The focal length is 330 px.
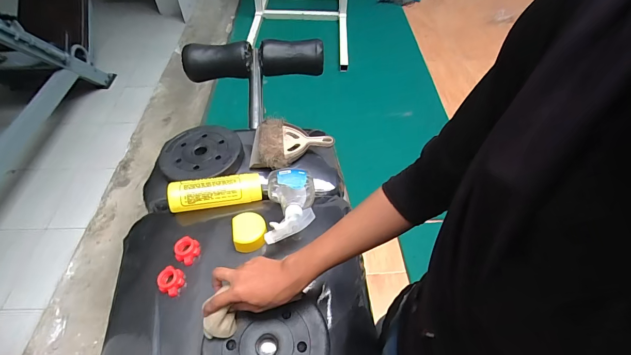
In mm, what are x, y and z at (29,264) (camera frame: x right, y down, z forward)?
(-1273, 389, 1474)

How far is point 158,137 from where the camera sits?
1.636m

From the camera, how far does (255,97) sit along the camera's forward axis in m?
1.068

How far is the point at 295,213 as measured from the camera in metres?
0.562

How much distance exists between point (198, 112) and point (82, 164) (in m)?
0.768

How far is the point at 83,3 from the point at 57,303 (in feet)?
6.859

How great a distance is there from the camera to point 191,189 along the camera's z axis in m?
0.650

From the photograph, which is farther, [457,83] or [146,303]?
[457,83]

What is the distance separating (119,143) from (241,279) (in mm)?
1985

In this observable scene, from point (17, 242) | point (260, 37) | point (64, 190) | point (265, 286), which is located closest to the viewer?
point (265, 286)

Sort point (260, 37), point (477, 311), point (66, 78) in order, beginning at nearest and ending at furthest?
point (477, 311) → point (66, 78) → point (260, 37)

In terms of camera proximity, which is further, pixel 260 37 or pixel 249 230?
pixel 260 37

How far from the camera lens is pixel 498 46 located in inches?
83.19

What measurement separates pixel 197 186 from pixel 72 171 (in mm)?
1645

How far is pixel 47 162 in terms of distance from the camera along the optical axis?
176.6cm

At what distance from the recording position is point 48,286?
143.4cm

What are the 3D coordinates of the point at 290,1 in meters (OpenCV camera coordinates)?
(-0.174, -1.253, 2.355)

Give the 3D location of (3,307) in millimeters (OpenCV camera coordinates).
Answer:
(-1295, 542, 1377)

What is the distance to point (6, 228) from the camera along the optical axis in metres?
1.607

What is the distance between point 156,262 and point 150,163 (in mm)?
1113

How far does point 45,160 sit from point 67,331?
1.114m

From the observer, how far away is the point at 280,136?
0.776 meters
